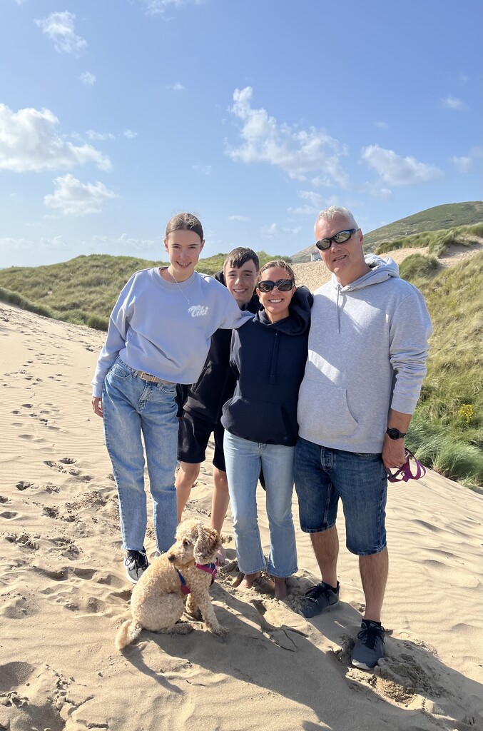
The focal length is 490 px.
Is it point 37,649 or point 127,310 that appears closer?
point 37,649

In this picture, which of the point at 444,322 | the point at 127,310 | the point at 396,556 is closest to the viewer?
the point at 127,310

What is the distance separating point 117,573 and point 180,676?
1.15 metres

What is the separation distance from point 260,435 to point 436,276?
1669 centimetres

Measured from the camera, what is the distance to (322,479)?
320 centimetres

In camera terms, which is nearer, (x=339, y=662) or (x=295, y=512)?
(x=339, y=662)

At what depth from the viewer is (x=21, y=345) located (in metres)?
12.2

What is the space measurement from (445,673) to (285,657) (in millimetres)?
1098

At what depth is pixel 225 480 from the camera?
3.87 meters

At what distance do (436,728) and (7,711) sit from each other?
87.3 inches

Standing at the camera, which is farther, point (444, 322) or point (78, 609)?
point (444, 322)

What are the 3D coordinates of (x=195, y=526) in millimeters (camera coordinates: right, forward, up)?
(-268, 2852, -946)

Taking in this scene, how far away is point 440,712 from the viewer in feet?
9.05

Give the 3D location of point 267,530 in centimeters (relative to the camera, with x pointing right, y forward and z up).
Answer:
(28, 508, -173)

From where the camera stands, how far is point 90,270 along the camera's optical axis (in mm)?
34812

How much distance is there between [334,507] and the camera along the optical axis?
336 centimetres

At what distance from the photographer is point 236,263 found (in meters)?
3.72

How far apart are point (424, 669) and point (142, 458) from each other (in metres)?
2.31

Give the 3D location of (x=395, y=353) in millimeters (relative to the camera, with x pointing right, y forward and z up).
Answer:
(895, 2816, 72)

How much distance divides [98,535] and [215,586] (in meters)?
1.16

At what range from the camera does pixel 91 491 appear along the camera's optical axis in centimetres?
495

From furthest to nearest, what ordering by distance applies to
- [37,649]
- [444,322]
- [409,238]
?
[409,238] > [444,322] > [37,649]

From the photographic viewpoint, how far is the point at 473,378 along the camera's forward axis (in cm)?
1066
